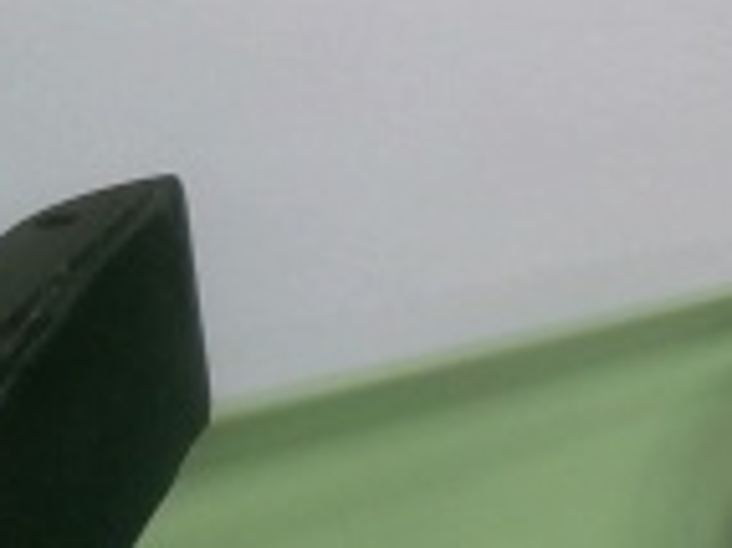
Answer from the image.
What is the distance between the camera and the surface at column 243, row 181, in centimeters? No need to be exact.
24 cm
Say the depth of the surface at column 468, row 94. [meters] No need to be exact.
0.29 m
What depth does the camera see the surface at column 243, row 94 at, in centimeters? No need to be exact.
26 cm
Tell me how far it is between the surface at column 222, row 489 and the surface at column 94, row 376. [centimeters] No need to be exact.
10 cm
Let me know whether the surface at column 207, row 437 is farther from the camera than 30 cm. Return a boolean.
false
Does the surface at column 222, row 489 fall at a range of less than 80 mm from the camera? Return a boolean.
false
